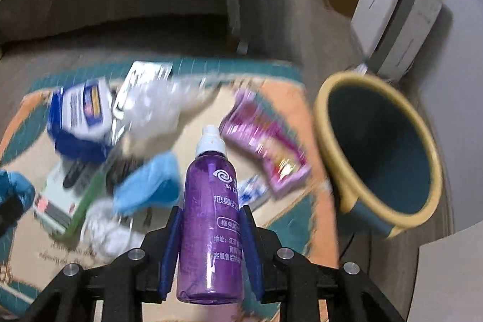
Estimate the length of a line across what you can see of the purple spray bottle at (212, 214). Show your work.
Real size: about 2.8 cm
Opposite edges: (183, 214), (237, 214)
Size in pixels = 237 - 183 = 54 px
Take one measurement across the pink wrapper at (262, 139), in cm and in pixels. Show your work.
Real size: about 11.4 cm
Opposite edges: (233, 106), (302, 184)
Size in pixels = sqrt((302 - 233)^2 + (184 - 106)^2) = 104 px
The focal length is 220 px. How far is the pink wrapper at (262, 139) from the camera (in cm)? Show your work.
Depth = focal length * real size / size in pixels = 220 * 11.4 / 104 = 24.1 cm
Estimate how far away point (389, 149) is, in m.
0.329
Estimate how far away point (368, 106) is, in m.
0.319
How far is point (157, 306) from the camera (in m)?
0.174
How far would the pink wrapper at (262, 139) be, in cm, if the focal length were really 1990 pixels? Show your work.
Depth = focal length * real size / size in pixels = 1990 * 11.4 / 104 = 218.1 cm
